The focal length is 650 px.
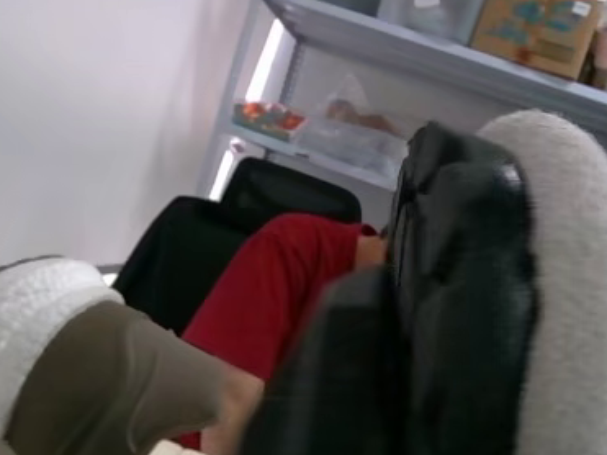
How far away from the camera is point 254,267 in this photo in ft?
3.46

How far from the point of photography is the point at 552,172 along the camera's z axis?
63 millimetres

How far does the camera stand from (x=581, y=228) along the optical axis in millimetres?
59

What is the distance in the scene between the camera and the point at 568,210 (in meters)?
0.06

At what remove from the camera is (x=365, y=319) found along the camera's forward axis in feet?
0.24

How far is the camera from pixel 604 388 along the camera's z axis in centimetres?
5.5

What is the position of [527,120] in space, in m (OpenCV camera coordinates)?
(0.026, -0.012, 0.071)

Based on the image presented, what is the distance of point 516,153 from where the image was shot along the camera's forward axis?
68 mm

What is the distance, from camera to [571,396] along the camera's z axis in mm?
55

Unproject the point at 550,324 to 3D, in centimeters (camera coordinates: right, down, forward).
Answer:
(2.3, 0.9, 5.7)

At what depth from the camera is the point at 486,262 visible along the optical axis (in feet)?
0.20
